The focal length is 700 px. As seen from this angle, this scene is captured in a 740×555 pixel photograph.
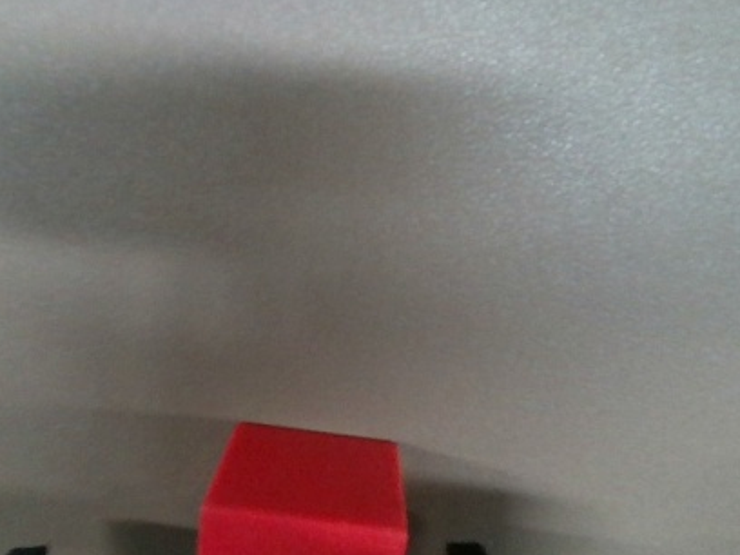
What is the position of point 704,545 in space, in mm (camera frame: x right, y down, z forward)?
(68, 55, 149)

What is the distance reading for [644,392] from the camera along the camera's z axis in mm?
141

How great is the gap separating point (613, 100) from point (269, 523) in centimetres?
9.4

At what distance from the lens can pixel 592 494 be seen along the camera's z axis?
5.76 inches

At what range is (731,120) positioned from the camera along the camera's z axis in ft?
0.426

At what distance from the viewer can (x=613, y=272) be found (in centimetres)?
13.6

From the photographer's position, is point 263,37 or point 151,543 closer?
point 263,37

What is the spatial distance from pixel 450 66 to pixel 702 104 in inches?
1.74

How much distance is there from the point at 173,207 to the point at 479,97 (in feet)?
0.197

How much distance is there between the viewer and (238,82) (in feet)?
0.417

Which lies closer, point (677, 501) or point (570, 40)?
point (570, 40)

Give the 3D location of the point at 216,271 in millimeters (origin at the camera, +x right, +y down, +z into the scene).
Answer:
(-30, -1, 135)

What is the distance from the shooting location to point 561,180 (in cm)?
13.2

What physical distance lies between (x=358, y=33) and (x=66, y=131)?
0.188 feet

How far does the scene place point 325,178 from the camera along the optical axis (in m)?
0.131

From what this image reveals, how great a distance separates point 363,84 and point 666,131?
0.177 feet

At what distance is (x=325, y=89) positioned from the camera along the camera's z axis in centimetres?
12.8

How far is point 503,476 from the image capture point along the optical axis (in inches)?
5.73

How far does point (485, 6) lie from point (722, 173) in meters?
0.052

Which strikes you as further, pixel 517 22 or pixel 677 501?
pixel 677 501

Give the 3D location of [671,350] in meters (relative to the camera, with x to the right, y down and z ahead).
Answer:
(0.057, 0.014, 0.140)
